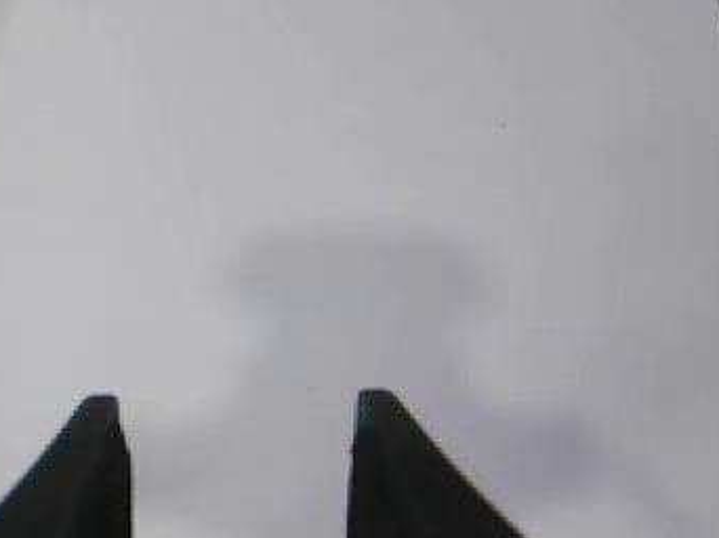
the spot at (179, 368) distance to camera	16 inches
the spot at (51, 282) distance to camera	16 inches
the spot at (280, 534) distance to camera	14 inches
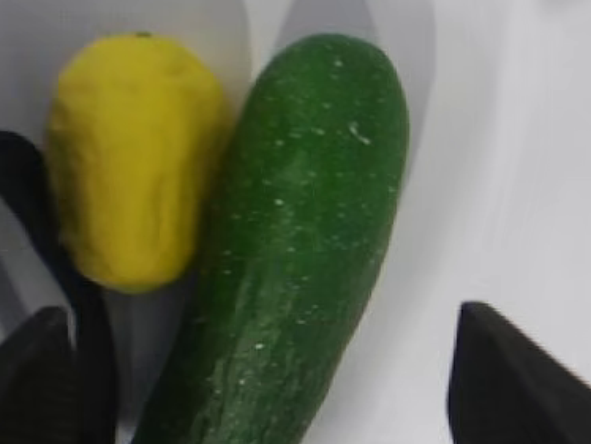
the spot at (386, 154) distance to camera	7 inches
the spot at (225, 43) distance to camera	9 inches
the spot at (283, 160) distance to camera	7 inches
